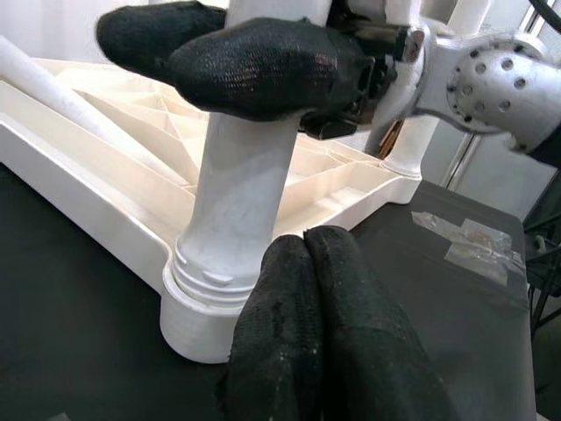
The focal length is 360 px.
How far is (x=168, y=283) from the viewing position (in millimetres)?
162

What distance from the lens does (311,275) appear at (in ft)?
0.238

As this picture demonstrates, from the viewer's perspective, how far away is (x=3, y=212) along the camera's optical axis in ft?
0.745

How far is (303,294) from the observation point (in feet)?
0.218

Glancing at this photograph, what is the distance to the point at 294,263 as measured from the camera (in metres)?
0.075

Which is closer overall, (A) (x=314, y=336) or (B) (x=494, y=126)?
(A) (x=314, y=336)

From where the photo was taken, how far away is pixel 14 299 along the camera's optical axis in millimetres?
175

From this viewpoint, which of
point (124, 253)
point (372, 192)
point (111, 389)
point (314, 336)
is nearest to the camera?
point (314, 336)

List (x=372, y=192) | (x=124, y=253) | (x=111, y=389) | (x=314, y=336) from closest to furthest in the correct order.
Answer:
(x=314, y=336), (x=111, y=389), (x=124, y=253), (x=372, y=192)

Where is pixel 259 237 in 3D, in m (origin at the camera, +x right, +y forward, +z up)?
(-0.011, 0.159, -0.011)

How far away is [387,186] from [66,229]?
320mm

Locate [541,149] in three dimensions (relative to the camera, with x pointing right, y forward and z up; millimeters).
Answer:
(148, 206, 36)

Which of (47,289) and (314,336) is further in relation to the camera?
(47,289)

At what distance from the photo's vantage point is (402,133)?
443 mm

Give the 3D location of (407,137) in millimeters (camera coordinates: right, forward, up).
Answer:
(150, 436, 91)

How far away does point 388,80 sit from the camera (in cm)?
15.0

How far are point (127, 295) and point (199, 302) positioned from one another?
60 millimetres

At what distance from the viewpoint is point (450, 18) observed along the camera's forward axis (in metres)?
0.381

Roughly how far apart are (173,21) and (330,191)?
0.997ft

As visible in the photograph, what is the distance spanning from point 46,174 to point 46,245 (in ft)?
0.172

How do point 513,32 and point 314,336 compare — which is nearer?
point 314,336

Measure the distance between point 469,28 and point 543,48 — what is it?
0.705ft
